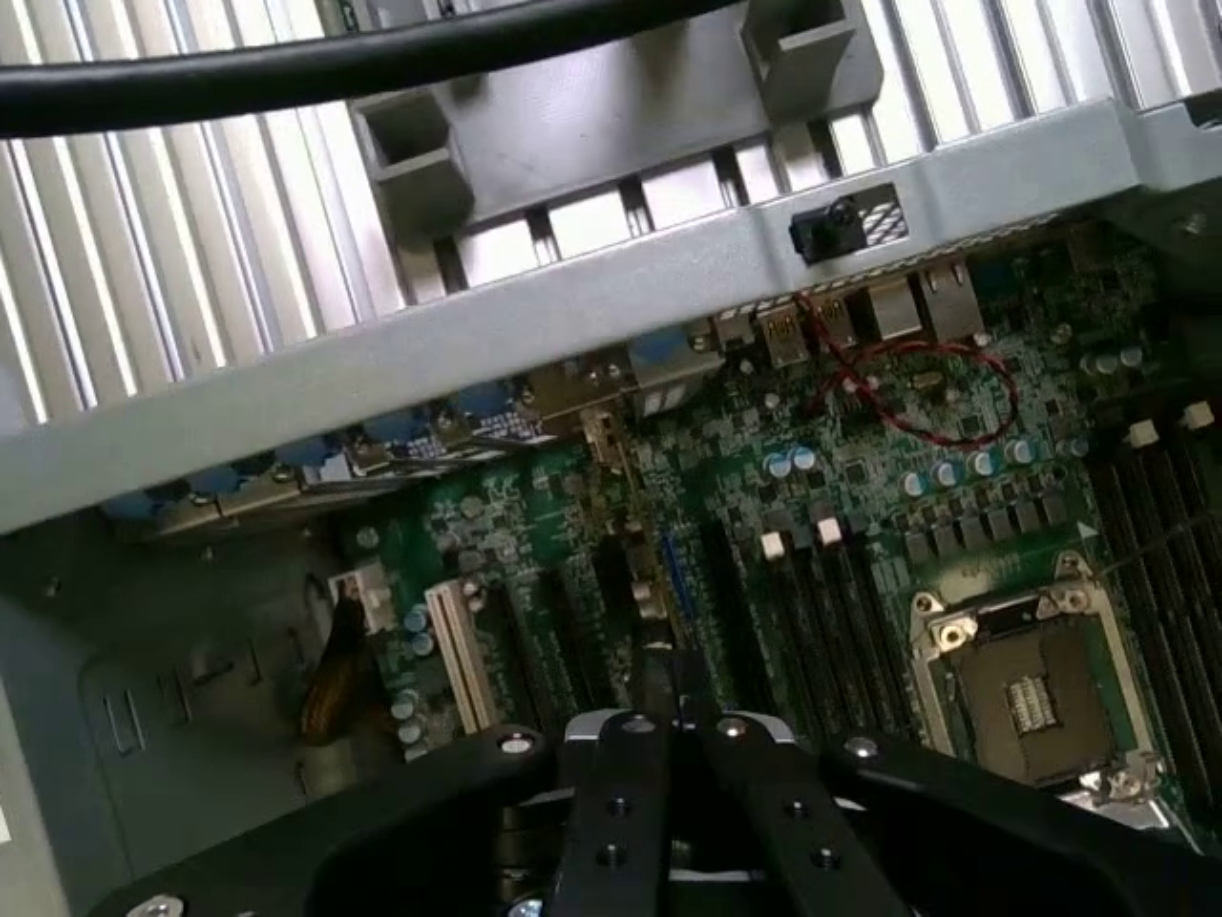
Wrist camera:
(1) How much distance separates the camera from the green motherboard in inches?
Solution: Roughly 10.8 inches.
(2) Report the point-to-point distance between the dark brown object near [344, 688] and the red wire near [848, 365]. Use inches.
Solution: I'd say 7.9 inches.
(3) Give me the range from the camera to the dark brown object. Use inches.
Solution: Roughly 8.7 inches.
